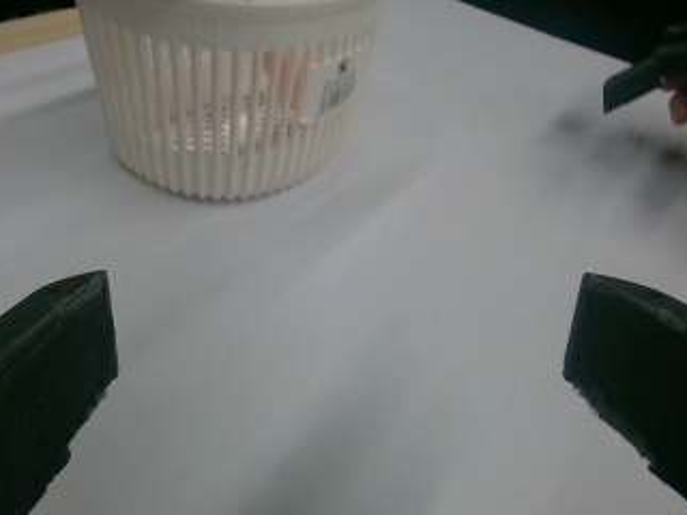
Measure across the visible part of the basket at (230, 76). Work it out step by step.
Physical span ~ 12.7 cm
Edge pixels: (101, 99), (355, 99)
Apparent span = 355 - 101 = 254 px
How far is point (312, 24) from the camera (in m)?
0.186
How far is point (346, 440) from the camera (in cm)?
16.9
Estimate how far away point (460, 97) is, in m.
0.379
